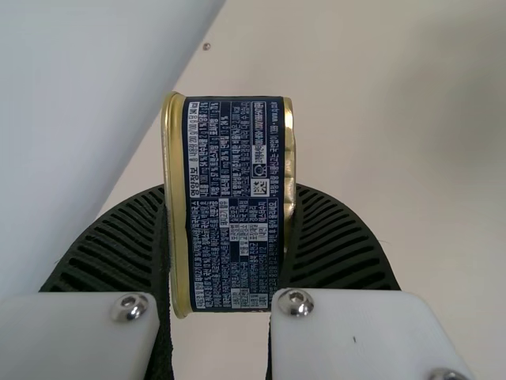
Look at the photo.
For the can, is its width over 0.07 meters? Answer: Nope.
